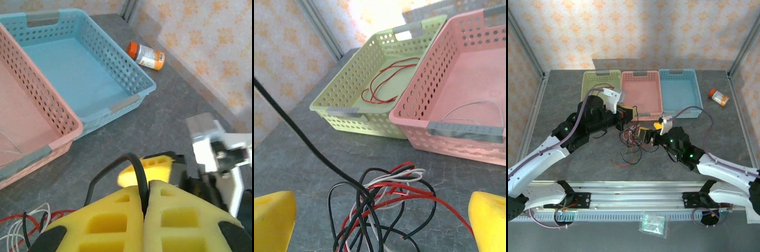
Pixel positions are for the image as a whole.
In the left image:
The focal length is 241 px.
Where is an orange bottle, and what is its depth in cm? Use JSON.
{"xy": [145, 54], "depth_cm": 66.3}
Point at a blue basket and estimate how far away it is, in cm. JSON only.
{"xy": [118, 59], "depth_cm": 57.5}
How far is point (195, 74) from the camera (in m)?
0.79
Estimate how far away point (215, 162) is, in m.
0.19
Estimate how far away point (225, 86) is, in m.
0.74
